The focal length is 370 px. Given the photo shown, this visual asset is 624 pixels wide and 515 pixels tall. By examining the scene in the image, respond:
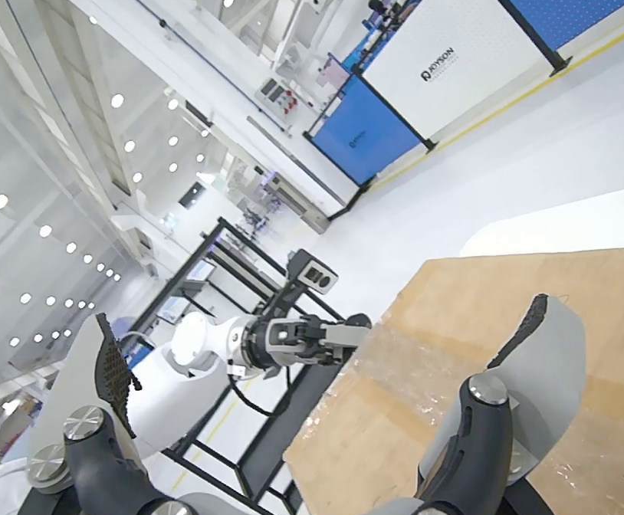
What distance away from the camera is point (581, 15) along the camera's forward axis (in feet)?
7.679

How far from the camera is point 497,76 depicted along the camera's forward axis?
2917 millimetres

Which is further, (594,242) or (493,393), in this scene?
(594,242)

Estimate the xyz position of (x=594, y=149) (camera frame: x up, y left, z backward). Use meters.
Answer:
(0.489, -1.267, -1.655)

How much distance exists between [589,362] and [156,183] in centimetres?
602.7

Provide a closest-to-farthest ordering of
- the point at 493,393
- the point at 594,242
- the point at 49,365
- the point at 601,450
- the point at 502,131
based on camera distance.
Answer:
the point at 493,393, the point at 601,450, the point at 594,242, the point at 502,131, the point at 49,365

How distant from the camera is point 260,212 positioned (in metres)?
5.446

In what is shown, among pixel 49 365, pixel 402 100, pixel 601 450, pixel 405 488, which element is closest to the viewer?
pixel 601 450

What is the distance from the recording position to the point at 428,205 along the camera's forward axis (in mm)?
2778

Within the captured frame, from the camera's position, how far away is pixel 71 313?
215.38 inches

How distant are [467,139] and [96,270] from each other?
17.891 ft

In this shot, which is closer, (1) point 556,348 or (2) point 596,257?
(1) point 556,348

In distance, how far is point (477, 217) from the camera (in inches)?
81.24

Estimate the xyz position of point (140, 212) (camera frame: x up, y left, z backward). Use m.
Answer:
(0.625, 2.625, -5.486)

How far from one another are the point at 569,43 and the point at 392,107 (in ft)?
5.003

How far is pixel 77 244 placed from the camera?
543.9 centimetres

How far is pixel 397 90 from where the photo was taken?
3.481 meters

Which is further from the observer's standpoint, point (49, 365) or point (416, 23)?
point (49, 365)

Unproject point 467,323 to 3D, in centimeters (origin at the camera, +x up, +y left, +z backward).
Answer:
(-4.8, -10.5, -25.6)

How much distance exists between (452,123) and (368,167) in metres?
1.149

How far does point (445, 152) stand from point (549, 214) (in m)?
3.056

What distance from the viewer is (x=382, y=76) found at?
3.462 metres

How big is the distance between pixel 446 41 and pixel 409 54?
338 millimetres
